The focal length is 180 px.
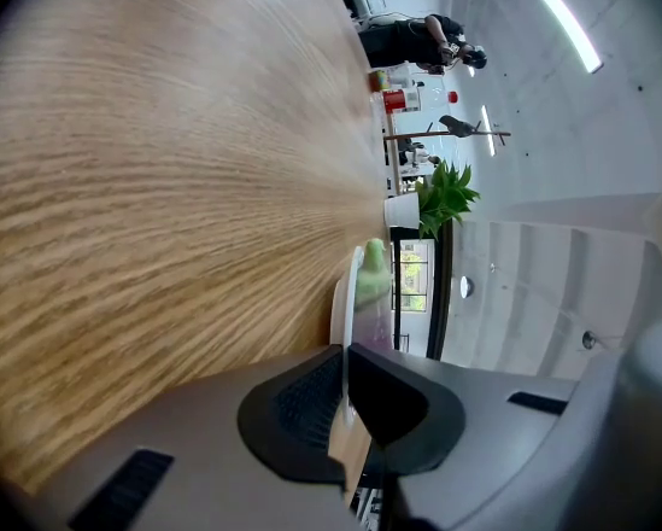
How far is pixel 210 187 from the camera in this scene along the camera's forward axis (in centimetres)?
5.4

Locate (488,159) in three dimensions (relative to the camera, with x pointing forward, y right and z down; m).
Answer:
(3.273, 4.011, -2.701)

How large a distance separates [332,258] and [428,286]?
22.973ft

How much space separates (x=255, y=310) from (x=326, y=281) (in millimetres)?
72

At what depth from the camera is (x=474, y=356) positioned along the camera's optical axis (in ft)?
15.480

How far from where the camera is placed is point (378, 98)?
0.328 meters

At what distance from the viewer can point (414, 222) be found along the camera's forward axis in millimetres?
438

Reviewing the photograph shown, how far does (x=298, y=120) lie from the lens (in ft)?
0.318

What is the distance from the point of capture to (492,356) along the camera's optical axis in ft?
12.195

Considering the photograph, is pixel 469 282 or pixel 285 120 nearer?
pixel 285 120

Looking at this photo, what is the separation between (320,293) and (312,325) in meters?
0.023

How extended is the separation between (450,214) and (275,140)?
457 millimetres

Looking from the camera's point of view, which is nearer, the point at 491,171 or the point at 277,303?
the point at 277,303

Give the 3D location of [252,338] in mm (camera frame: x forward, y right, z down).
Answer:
(72, -34, 31)

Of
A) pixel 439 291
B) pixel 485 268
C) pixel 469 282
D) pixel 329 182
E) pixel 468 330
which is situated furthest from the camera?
pixel 468 330

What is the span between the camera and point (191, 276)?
5.0 centimetres

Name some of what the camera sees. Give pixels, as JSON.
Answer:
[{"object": "eggplant", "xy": [376, 268]}, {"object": "plate", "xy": [340, 302]}]

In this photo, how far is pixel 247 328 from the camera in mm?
71
